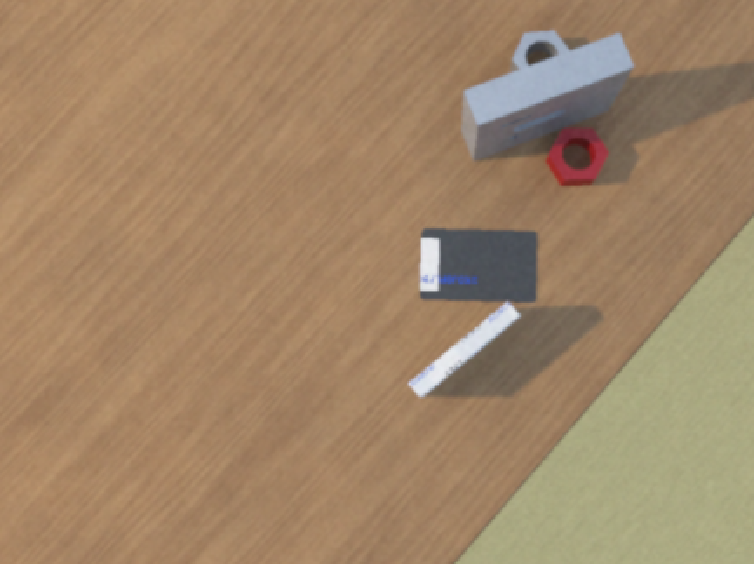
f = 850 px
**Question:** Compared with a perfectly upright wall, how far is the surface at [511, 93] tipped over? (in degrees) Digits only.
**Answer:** 90

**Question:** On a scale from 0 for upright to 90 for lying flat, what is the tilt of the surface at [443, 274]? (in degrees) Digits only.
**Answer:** 90

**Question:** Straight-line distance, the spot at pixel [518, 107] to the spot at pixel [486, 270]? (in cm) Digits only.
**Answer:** 13

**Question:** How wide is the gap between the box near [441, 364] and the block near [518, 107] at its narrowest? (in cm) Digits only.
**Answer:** 11

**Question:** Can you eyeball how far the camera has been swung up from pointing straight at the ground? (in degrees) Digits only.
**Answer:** 9

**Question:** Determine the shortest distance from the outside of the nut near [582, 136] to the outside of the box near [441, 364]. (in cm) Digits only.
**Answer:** 10

